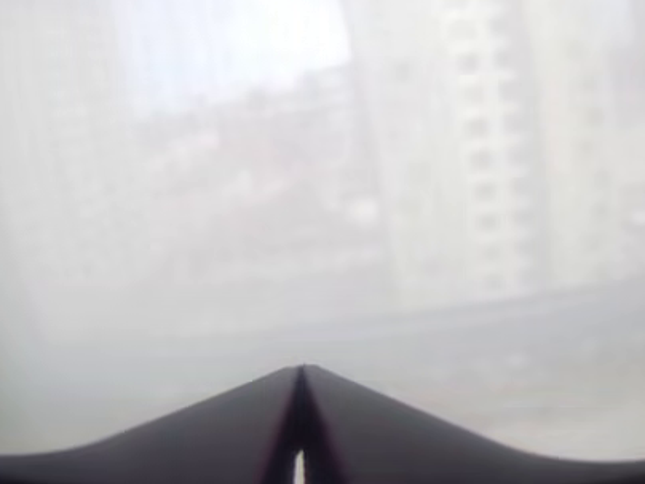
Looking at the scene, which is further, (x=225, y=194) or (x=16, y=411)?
(x=16, y=411)

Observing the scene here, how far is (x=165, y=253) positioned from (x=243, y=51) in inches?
11.39

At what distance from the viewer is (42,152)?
700mm

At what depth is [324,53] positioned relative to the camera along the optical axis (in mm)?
614

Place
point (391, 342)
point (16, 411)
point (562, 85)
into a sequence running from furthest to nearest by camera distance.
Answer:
point (16, 411)
point (391, 342)
point (562, 85)

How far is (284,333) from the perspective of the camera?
2.428ft

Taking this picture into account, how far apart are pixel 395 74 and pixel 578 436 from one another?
23.00 inches

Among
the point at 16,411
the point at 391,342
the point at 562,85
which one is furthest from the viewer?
the point at 16,411

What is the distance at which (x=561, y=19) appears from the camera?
0.562 metres

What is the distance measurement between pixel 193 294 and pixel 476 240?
0.383 m

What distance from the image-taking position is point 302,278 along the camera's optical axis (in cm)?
71.2

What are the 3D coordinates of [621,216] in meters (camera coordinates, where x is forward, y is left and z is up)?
(0.626, -0.382, 0.032)

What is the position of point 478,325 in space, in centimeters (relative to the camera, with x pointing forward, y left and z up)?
(69.9, -20.5, -10.9)

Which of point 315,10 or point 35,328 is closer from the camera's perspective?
point 315,10

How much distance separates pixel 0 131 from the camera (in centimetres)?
69.7

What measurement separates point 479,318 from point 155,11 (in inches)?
22.48

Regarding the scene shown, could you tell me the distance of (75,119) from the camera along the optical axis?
678 millimetres

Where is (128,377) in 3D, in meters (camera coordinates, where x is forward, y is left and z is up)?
(0.801, 0.301, -0.213)

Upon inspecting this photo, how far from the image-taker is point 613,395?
698mm

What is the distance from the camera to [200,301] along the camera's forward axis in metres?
0.742

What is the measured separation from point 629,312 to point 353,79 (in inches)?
18.86

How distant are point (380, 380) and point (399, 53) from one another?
434 millimetres

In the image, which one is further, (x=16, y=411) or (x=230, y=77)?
(x=16, y=411)
